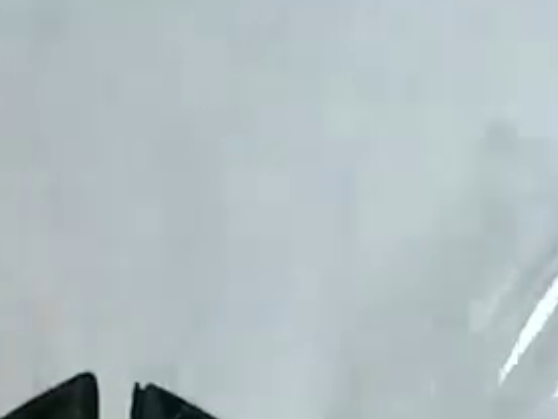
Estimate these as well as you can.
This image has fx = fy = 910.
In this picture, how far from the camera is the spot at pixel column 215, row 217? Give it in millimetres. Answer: 234 mm.
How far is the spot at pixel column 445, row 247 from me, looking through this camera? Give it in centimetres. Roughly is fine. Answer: 25 cm.
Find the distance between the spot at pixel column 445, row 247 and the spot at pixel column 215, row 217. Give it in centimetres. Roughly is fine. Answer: 6 cm.
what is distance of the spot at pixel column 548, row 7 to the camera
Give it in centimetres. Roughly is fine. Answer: 30 cm.
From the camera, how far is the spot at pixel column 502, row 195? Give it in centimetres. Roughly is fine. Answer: 26 cm.
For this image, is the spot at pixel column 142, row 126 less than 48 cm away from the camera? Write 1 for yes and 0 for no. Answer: 1
